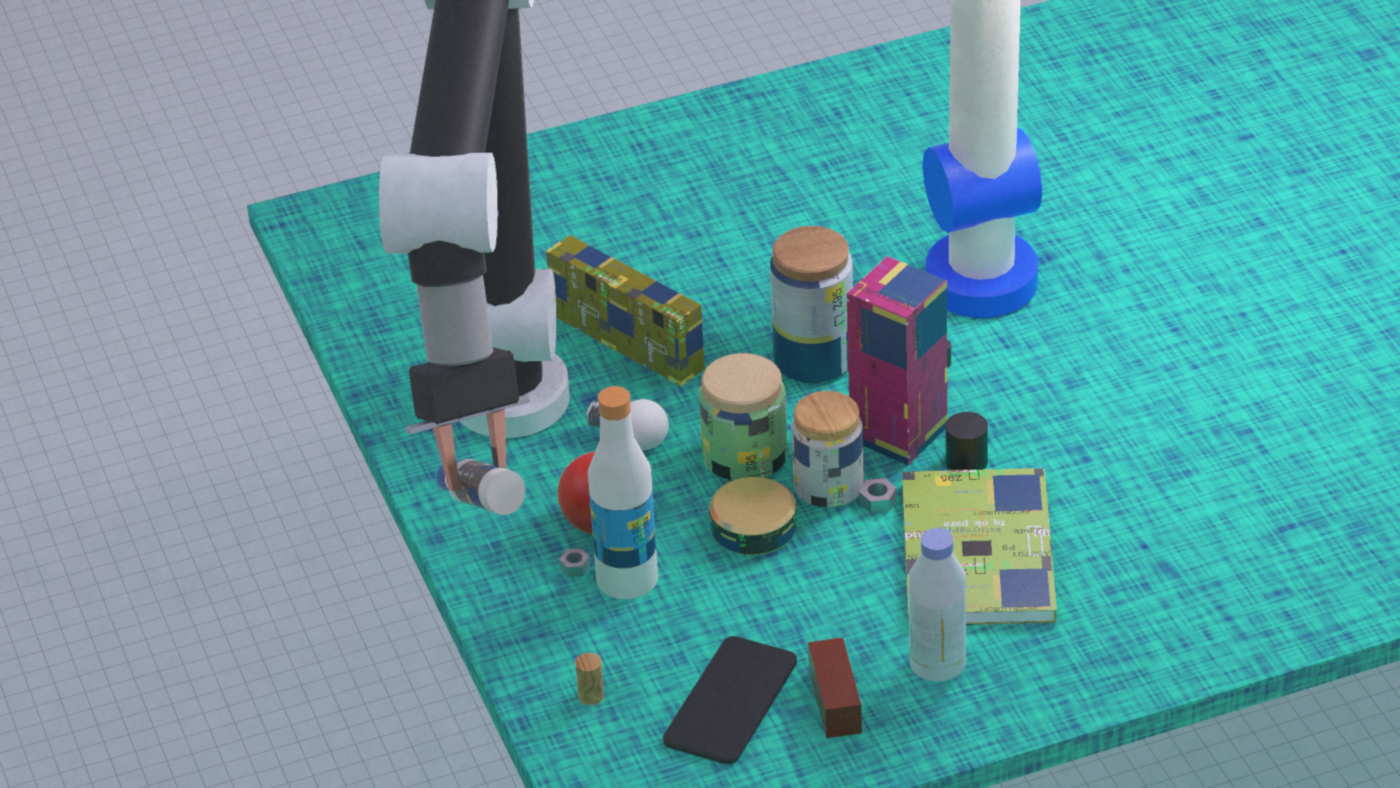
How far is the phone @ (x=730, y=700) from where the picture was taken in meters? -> Around 3.79 m
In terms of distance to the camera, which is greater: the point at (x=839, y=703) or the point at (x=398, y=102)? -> The point at (x=398, y=102)
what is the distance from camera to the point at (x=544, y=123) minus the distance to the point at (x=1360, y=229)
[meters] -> Around 1.65 m
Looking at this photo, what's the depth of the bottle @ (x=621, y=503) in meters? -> Around 3.84 m
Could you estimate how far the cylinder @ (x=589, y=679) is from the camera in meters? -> Around 3.78 m
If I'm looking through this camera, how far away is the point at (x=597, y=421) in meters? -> Around 4.08 m
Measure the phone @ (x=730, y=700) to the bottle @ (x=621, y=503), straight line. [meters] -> Around 0.22 m
